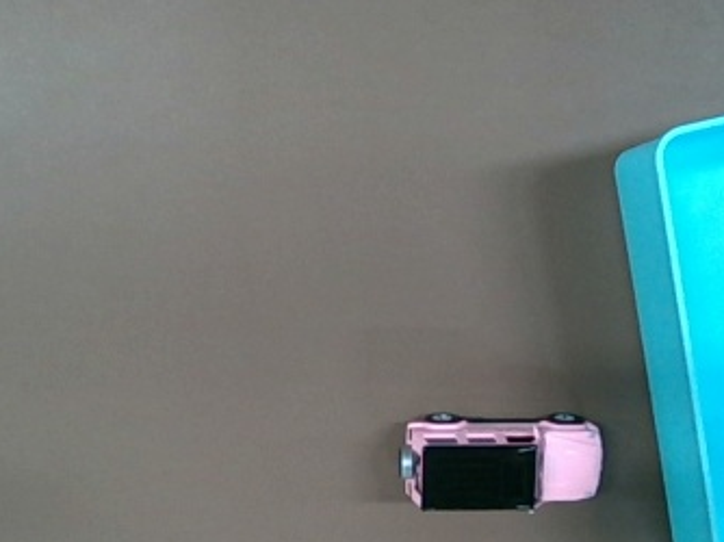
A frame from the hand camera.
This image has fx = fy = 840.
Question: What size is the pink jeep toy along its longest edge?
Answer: Approx. 5.0 inches.

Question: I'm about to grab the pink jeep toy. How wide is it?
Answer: Approx. 2.2 inches.

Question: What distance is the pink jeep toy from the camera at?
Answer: Approx. 20.0 inches.

